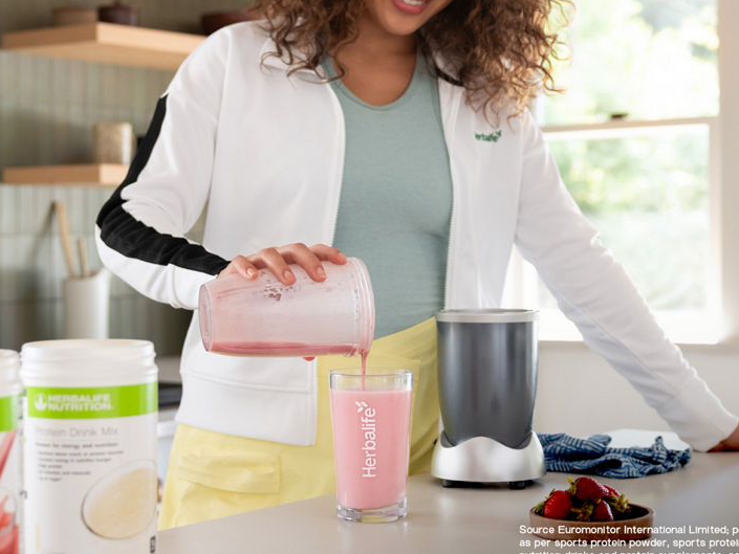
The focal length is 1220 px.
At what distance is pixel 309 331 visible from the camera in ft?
3.51

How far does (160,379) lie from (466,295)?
1.62m

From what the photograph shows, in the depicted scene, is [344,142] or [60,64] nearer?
[344,142]

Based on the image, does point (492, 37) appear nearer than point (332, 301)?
No

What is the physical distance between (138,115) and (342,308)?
8.65 feet

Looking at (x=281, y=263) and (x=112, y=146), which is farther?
(x=112, y=146)

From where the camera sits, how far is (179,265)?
119cm

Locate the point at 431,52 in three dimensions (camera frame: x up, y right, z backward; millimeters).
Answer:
(300, 83, -1630)

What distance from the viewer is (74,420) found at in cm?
79

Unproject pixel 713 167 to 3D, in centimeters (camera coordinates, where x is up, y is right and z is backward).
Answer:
(30, 92, -329)

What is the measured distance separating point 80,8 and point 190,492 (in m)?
2.01

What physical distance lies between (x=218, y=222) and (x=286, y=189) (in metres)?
0.10

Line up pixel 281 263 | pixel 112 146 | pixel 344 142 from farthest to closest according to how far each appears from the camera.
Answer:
1. pixel 112 146
2. pixel 344 142
3. pixel 281 263

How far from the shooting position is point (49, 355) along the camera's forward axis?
797 millimetres

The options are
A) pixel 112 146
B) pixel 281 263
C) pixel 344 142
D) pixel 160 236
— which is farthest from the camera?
pixel 112 146

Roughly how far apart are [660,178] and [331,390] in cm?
247

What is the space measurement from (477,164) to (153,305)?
2.24 meters

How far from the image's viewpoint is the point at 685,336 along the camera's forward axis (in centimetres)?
336

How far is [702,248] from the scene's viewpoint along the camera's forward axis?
11.0 ft

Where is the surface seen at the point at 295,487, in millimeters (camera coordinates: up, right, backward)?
(-241, -85, -1407)

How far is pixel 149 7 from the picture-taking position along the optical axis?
3.54 meters

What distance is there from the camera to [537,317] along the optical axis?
4.35 ft

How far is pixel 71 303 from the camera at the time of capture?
3268 millimetres
